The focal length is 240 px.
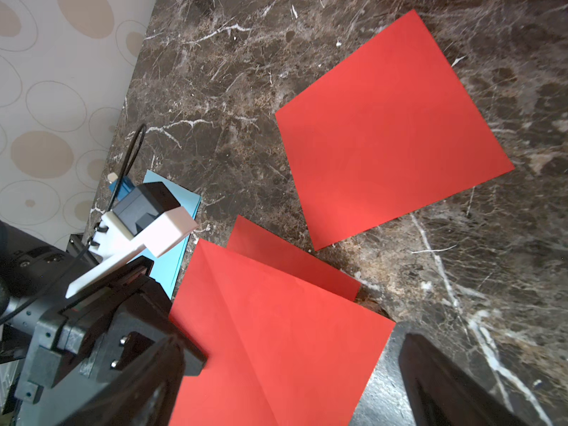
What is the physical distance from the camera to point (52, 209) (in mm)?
622

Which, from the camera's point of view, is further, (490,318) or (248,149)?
(248,149)

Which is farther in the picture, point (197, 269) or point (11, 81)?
point (11, 81)

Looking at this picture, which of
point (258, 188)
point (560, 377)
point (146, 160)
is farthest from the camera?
point (146, 160)

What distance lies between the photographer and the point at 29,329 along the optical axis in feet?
0.527

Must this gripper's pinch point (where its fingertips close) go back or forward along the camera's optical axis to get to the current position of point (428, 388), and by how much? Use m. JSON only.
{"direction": "back", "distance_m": 0.018}

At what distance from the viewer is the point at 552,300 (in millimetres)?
167

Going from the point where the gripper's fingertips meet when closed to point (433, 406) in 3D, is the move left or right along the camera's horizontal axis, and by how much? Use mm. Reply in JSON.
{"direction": "right", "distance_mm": 46}

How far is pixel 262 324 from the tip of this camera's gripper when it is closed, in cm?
11.1

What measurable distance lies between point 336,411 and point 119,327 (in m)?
0.173

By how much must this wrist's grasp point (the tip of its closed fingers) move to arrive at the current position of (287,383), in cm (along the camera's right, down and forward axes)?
(-0.1, 7.8, 9.8)

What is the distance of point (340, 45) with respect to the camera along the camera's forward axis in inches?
11.64

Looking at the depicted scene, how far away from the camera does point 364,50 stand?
27.6cm

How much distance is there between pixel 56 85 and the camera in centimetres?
56.7

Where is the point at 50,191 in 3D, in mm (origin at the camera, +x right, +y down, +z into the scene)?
(-579, -49, 609)

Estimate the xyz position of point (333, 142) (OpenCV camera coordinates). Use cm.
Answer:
(5.9, -7.8, 28.0)

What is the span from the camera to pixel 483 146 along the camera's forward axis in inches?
7.94

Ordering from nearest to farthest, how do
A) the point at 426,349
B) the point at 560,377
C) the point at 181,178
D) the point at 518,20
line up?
the point at 426,349, the point at 560,377, the point at 518,20, the point at 181,178

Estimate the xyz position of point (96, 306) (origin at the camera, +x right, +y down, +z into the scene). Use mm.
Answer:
(-128, 60, 167)

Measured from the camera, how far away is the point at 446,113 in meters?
0.221

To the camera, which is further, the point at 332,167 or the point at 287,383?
the point at 332,167

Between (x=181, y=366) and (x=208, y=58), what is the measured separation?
0.485 metres

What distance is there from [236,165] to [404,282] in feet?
0.869

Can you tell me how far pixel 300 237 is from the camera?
0.286 meters

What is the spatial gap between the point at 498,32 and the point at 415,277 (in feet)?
0.719

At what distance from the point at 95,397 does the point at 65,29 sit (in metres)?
0.788

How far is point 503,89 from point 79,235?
2.949 ft
